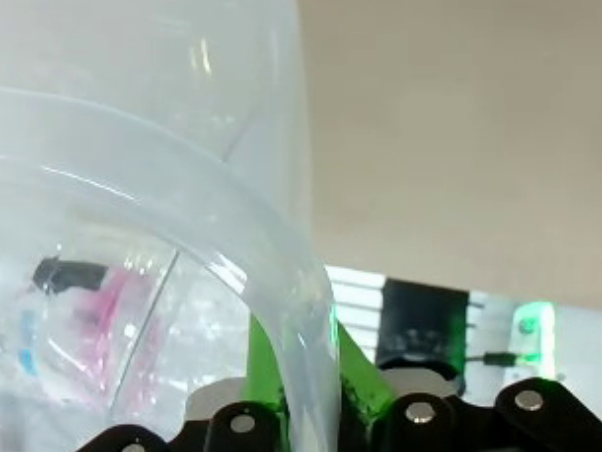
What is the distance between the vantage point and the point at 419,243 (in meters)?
0.398

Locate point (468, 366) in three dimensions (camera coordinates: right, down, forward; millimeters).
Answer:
(143, 121, 595)

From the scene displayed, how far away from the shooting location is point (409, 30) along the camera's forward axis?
30.9 cm

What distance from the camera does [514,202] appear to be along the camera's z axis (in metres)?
0.366

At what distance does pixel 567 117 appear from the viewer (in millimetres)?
325

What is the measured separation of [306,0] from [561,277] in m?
0.217

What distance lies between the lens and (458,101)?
33.0cm

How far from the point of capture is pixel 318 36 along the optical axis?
319 mm

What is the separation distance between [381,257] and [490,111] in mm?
116

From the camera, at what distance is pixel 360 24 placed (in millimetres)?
311

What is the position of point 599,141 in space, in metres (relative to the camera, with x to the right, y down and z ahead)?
(0.147, -0.040, 0.331)

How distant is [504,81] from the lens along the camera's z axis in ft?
1.045

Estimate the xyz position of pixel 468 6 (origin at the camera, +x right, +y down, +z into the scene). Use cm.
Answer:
(7.3, -9.4, 29.6)

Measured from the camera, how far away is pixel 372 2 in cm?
30.3
